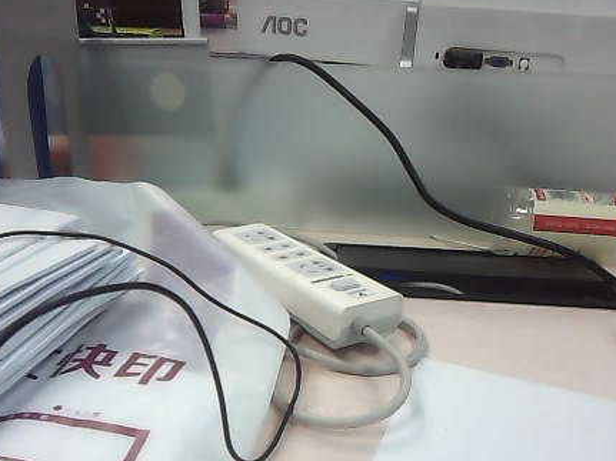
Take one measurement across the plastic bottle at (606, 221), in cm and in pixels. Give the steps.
Physical size: about 6.2 cm
Edge pixels: (604, 260), (608, 193)
Size in pixels = sqrt((608 - 604)^2 + (260 - 193)^2) = 67 px
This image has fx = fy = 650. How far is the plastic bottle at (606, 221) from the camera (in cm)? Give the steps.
Distance = focal length * physical size / size in pixels = 650 * 6.2 / 67 = 60.1 cm
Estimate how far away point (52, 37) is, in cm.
56.2
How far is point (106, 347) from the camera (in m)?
0.397
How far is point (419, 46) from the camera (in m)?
0.758
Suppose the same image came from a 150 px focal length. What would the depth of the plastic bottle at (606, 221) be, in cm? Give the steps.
Distance = focal length * physical size / size in pixels = 150 * 6.2 / 67 = 13.9 cm
